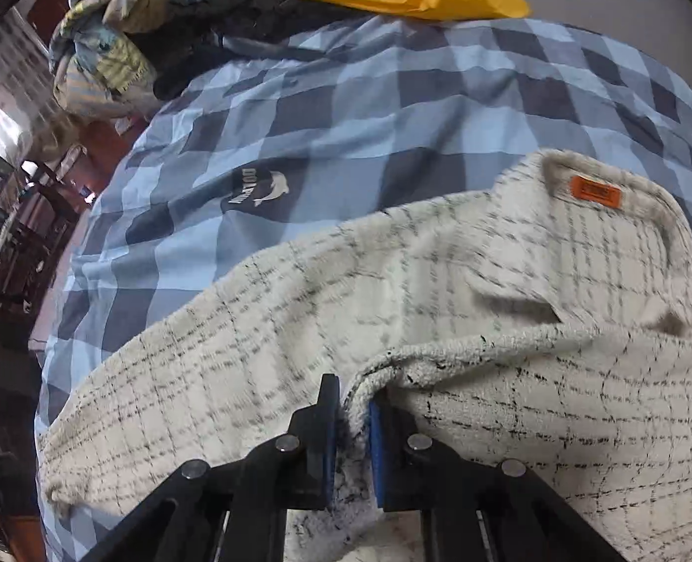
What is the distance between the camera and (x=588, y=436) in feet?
0.33

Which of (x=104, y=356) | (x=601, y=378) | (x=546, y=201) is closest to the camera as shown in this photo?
(x=601, y=378)

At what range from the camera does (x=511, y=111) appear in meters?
0.23

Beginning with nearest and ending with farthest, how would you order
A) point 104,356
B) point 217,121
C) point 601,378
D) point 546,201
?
1. point 601,378
2. point 546,201
3. point 104,356
4. point 217,121

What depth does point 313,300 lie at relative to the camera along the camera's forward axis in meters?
0.18

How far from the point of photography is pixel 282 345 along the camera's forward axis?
17.0cm

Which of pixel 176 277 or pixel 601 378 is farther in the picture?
pixel 176 277

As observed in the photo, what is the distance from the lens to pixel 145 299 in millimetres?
251

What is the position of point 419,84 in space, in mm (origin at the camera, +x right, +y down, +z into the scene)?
(75, -208, 264)

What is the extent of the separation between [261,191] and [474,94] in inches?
9.02

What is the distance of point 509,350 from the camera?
12.0cm

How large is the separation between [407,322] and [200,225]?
0.701ft

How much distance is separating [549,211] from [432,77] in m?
0.22

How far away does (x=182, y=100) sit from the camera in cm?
42.1

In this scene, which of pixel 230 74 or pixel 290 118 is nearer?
pixel 290 118

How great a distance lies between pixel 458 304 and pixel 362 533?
0.13m

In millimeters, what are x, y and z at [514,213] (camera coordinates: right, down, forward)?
(95, -40, 151)

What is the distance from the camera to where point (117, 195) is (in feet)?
1.14

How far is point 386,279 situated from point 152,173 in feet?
1.18

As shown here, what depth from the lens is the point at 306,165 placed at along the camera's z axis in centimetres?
25.7

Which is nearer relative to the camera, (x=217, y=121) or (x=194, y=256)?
(x=194, y=256)

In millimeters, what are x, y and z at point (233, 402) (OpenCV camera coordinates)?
(-70, 73, 166)
